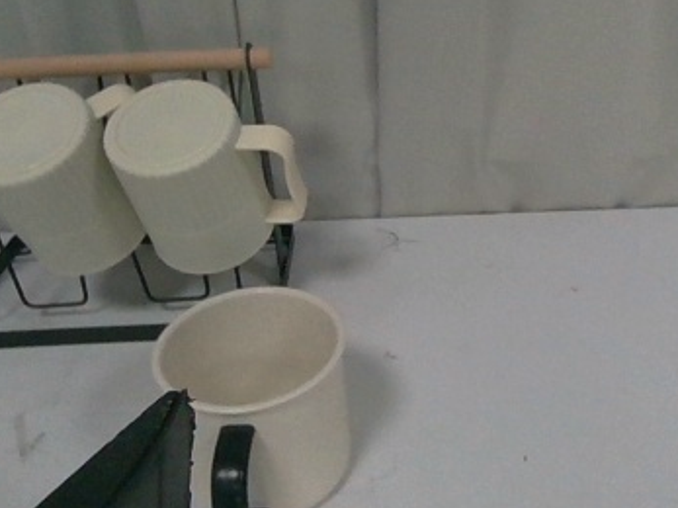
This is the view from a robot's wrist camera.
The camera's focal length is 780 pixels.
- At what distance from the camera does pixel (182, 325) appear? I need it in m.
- approximately 0.41 m
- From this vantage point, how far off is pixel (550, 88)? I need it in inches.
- approximately 22 in
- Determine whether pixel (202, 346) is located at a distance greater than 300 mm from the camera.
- yep
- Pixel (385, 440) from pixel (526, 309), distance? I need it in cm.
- approximately 15 cm
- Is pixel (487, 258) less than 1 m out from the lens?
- yep
